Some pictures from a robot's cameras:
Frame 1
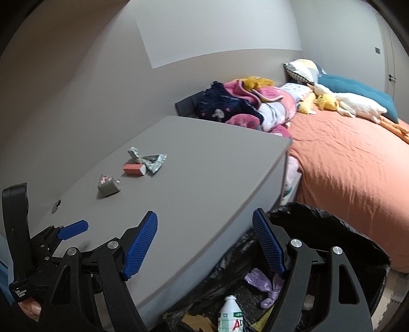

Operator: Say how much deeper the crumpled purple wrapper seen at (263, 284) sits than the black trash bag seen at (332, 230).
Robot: 9.7 centimetres
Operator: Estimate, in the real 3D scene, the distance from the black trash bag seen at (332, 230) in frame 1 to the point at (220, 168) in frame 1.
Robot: 27.4 centimetres
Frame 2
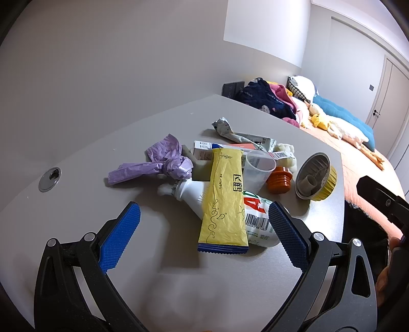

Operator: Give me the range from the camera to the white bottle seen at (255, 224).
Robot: 15.6 centimetres
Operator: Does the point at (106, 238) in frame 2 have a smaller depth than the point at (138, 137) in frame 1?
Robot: yep
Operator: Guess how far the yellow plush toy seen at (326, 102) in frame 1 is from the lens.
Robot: 88.9 centimetres
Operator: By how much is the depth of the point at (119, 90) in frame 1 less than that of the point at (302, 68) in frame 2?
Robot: 159.4 centimetres
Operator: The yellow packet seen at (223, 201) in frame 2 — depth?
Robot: 15.9 centimetres
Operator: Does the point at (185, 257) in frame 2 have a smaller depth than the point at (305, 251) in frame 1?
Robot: nope
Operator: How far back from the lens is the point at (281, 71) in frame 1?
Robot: 121.7 centimetres
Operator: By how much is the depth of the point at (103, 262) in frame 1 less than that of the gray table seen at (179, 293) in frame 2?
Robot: 6.4 centimetres
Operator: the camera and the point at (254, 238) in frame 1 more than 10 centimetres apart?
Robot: yep
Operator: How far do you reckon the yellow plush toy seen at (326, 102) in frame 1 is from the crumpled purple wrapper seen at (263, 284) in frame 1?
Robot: 131.4 centimetres
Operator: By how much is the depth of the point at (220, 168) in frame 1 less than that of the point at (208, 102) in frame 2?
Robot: 19.3 centimetres
